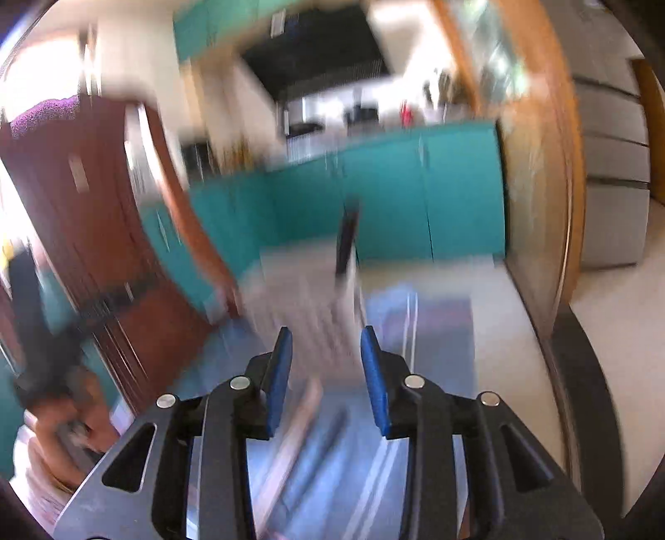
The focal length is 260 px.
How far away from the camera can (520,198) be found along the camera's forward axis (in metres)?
0.86

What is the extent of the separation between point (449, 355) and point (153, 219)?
1.00 m

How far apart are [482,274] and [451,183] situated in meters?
0.52

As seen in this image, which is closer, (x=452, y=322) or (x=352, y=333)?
(x=352, y=333)

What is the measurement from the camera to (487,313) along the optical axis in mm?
959

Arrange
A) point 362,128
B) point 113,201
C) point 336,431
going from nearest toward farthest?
point 336,431 < point 113,201 < point 362,128

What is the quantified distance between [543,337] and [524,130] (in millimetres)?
780

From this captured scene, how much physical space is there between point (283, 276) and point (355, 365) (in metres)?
0.15

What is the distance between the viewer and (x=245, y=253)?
4.113 ft

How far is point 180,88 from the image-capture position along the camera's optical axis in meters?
1.28

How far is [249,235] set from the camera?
1.29 meters

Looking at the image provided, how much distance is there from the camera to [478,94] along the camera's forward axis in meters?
1.06

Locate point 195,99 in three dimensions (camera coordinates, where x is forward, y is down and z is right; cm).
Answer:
(135.0, -123.4, -95.5)

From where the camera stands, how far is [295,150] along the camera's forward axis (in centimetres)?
129.3

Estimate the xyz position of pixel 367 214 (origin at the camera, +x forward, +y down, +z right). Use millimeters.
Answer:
(1347, -298, 208)

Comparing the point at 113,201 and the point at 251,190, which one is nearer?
the point at 113,201

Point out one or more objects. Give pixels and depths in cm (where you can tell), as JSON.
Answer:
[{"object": "dark handle", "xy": [347, 237]}, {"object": "blue worktop", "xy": [432, 332], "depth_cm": 34.2}, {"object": "white slotted holder", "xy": [308, 308], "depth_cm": 27.7}]

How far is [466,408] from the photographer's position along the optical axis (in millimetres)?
64
